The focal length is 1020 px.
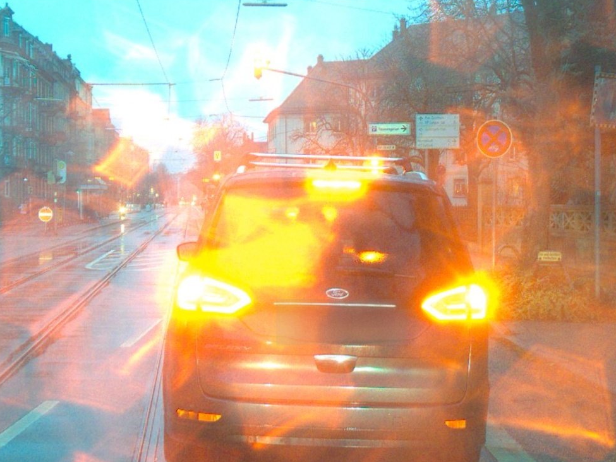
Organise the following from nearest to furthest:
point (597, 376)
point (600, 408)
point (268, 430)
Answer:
point (268, 430)
point (600, 408)
point (597, 376)

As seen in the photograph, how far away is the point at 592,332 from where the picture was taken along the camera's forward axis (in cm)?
1296

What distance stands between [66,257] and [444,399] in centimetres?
4311

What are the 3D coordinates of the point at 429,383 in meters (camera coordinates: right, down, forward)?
(0.61, 0.73, 5.19)

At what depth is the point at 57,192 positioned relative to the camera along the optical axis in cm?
4716

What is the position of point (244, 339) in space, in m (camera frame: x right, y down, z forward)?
(-0.33, 0.53, 5.21)

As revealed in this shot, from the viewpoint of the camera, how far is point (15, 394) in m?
8.29

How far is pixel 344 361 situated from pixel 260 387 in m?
0.44

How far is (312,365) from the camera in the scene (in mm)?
5194

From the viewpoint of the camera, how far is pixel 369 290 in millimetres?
5175

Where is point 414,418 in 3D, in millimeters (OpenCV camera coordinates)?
(532, 896, 5157)

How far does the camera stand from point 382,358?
17.0 feet

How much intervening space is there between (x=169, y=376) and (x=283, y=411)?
0.60 meters

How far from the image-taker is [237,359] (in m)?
5.18

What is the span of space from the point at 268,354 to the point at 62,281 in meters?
42.9

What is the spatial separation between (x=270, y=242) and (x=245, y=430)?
0.91 meters

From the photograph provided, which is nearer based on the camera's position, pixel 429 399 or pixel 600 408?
pixel 429 399

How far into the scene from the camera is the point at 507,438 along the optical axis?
5.18m

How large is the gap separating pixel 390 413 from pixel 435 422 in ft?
0.78

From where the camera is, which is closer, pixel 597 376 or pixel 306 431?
pixel 306 431

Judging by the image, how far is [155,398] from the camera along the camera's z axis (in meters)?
5.15

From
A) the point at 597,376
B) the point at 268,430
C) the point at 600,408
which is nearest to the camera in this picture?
the point at 268,430
